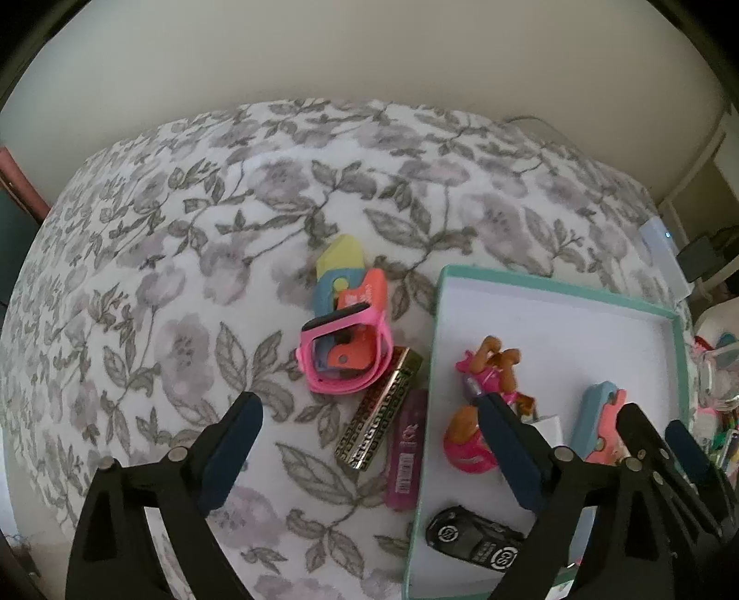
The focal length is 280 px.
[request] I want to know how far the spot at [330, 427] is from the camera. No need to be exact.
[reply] 18 cm.
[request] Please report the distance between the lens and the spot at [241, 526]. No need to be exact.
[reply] 15 cm.
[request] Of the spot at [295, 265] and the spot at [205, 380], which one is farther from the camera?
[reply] The spot at [295, 265].
